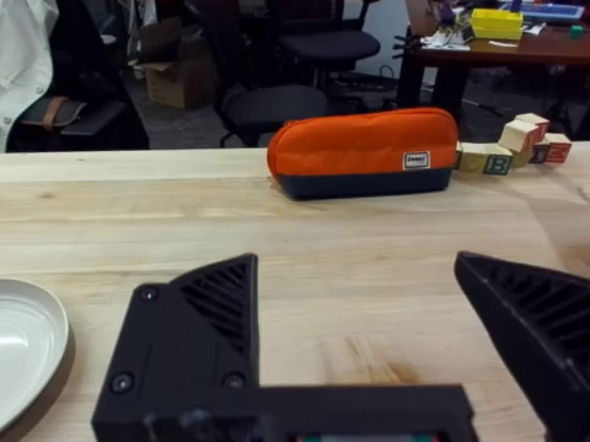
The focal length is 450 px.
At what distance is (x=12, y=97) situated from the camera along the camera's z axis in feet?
3.168

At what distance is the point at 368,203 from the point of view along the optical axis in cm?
52.1

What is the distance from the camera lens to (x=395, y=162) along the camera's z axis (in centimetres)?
54.8

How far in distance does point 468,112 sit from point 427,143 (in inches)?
100.92

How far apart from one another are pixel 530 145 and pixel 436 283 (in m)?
0.304

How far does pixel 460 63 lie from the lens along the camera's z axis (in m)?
1.437

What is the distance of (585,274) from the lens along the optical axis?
0.450 metres

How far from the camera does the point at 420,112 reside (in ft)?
1.776

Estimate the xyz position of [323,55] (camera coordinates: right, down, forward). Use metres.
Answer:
(0.112, -0.655, 1.797)

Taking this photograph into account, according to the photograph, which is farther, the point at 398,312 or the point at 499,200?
the point at 499,200

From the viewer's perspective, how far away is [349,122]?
0.527 metres

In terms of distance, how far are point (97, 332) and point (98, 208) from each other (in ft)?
0.584

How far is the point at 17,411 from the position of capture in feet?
0.921

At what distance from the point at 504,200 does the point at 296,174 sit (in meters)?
0.243

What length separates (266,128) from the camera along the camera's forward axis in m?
1.352

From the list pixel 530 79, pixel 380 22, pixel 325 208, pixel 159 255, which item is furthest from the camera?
pixel 530 79

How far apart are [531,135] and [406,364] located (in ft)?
1.319

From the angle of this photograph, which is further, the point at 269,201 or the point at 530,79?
the point at 530,79

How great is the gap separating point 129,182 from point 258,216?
169mm

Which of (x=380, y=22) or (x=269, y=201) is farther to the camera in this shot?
(x=380, y=22)

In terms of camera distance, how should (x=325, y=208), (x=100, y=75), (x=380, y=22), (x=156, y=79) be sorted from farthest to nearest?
1. (x=156, y=79)
2. (x=380, y=22)
3. (x=100, y=75)
4. (x=325, y=208)

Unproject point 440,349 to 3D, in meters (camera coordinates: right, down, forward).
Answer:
(0.115, 0.102, 0.365)

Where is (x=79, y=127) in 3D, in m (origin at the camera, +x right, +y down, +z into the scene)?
(-0.486, -0.212, 0.978)
